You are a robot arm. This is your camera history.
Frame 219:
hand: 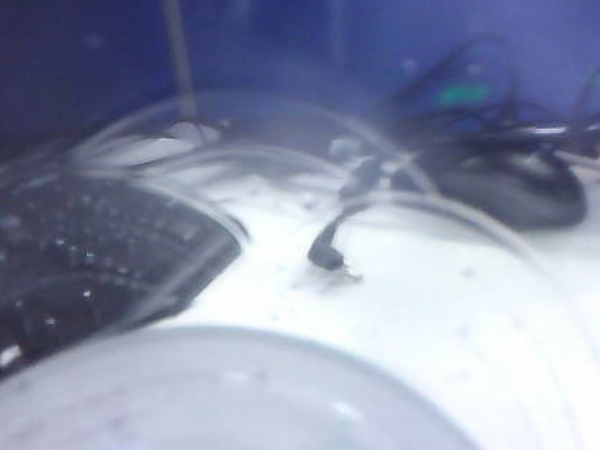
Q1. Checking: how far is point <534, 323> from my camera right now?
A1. 0.269 m

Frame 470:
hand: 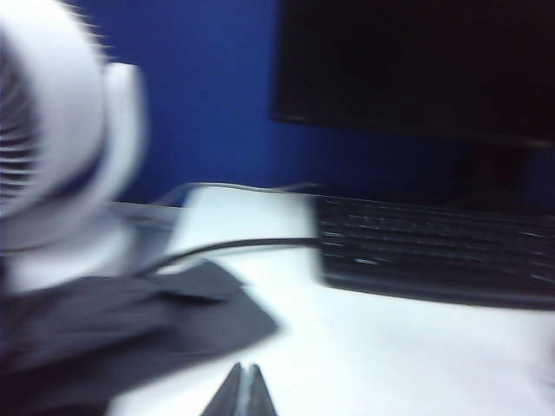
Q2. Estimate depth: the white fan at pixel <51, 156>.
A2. 0.296 m

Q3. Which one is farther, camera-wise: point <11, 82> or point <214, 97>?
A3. Point <214, 97>

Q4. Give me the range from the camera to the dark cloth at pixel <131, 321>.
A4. 0.263 m

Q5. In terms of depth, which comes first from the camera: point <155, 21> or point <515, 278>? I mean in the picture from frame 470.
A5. Point <515, 278>

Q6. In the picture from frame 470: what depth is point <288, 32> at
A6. 0.381 m

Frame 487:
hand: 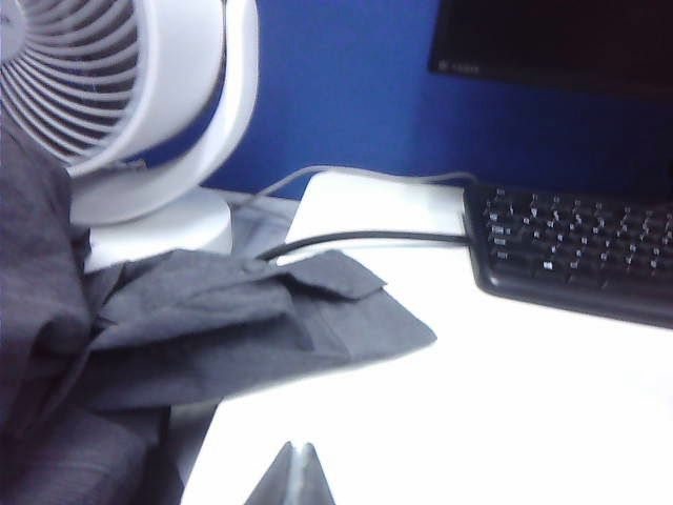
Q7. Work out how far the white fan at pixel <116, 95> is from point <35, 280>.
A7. 0.147 m

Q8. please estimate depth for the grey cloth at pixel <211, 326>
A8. 0.219 m

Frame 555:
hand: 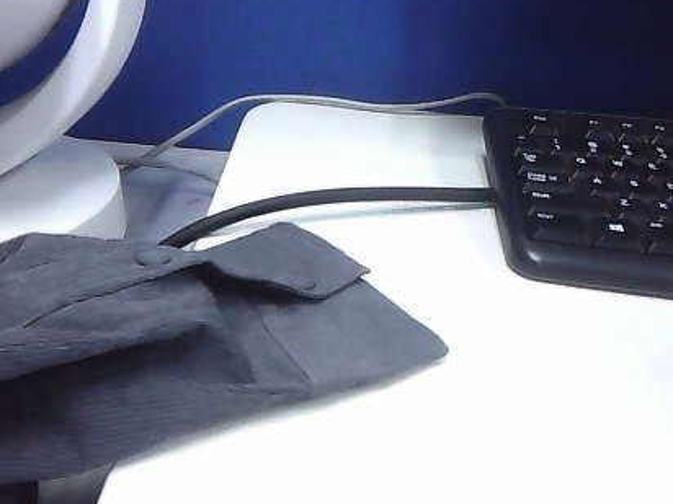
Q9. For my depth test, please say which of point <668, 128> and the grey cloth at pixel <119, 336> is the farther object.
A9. Point <668, 128>

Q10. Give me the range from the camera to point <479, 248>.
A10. 0.367 m

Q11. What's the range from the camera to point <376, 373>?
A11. 0.275 m

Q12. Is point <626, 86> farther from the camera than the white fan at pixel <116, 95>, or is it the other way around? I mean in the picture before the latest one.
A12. Point <626, 86>

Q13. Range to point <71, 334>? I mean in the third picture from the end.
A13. 0.243 m

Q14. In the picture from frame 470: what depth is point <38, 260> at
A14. 0.370 m

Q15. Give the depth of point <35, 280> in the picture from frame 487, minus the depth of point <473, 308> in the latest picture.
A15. -0.147 m

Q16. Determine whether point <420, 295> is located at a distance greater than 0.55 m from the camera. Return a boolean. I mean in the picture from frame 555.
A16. False

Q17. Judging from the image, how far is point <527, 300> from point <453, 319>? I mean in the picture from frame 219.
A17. 0.035 m

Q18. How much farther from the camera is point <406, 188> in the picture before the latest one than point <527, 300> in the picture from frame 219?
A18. 0.231 m

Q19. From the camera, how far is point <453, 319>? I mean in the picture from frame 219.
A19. 0.275 m

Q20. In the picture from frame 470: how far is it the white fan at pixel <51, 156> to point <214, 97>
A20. 0.276 m

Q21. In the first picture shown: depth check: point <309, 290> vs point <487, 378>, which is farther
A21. Point <309, 290>

